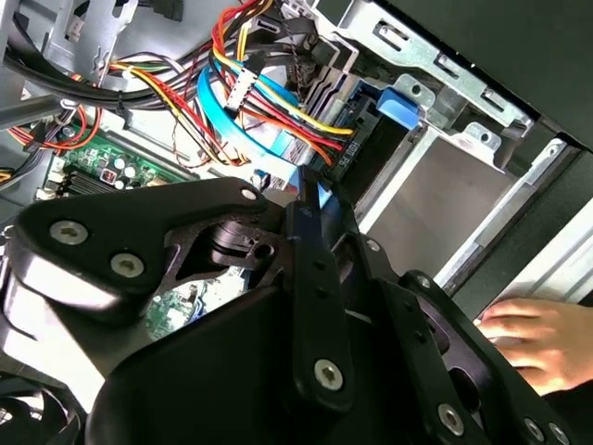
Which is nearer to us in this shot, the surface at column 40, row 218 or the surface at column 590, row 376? the surface at column 40, row 218
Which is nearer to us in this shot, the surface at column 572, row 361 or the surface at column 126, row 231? the surface at column 126, row 231
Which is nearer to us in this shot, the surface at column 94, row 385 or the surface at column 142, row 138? the surface at column 94, row 385
